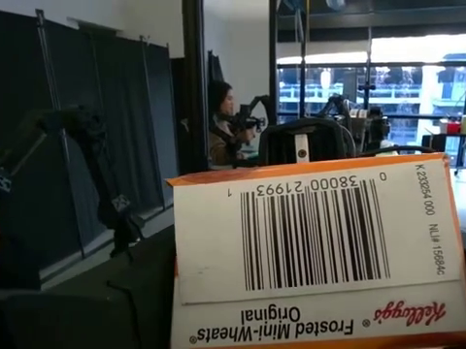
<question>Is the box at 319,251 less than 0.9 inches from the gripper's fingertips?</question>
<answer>no</answer>
